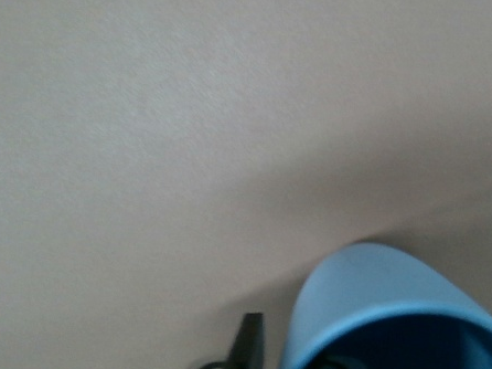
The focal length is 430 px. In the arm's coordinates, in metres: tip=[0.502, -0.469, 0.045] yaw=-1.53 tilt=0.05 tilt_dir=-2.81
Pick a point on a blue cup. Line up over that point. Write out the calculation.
Blue cup: pixel (373, 307)
Where the gripper would land: (282, 339)
Gap right in the picture ≈ 0.030 m
Gap up in the picture ≈ 0.027 m
Picture right, in the arm's axes = (cos(yaw), sin(yaw)) = (cos(-1.53), sin(-1.53)) = (0.041, -0.999)
Picture up, in the arm's axes = (-sin(yaw), cos(yaw)) = (0.999, 0.041)
Move = gap right × picture right + gap up × picture up = 0.030 × (0.041, -0.999) + 0.027 × (0.999, 0.041) = (0.028, -0.029) m
Goal = tip + move = (0.502, -0.469) + (0.028, -0.029) = (0.530, -0.498) m
Length of the move = √(0.028² + (-0.029)²) = 0.040 m
Already lined up (within 0.02 m)? 0.040 ≥ 0.02, so no
